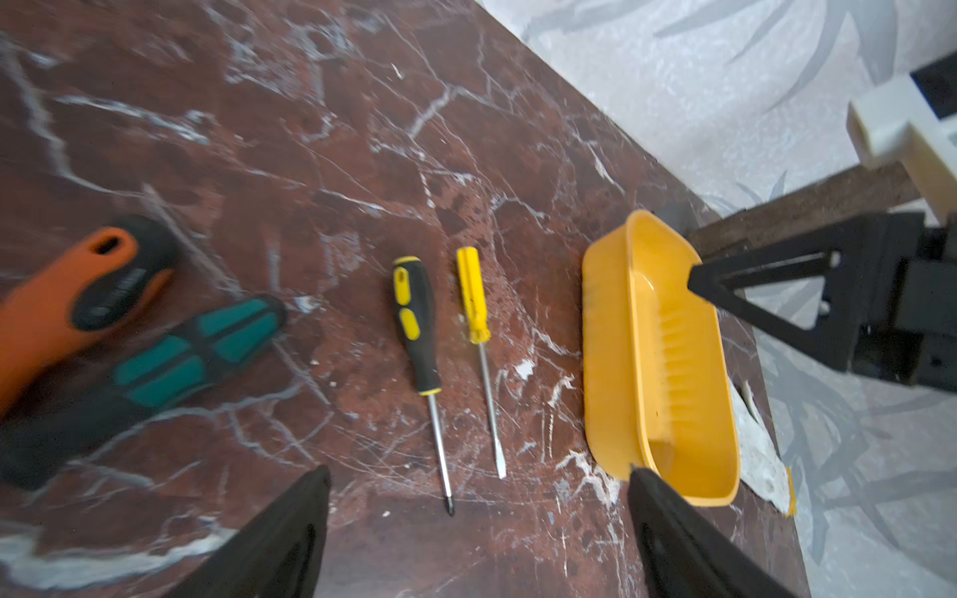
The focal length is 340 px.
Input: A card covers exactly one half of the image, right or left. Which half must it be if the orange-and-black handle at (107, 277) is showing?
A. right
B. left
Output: A
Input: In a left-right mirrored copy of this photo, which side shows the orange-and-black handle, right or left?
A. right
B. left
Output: A
